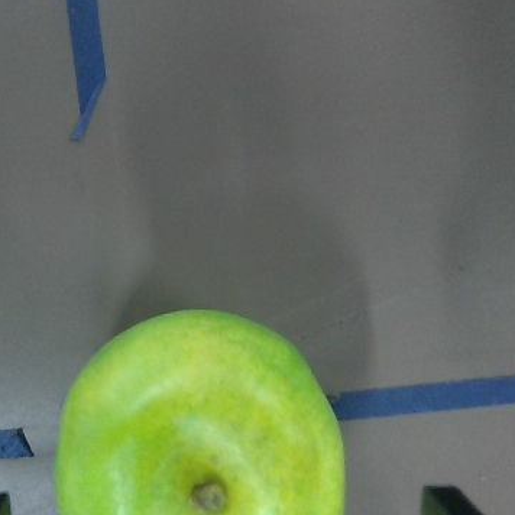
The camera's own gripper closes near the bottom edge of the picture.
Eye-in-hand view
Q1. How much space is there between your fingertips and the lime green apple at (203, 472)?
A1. Measured from the fingertips, the lime green apple at (203, 472) is 1.3 cm away.

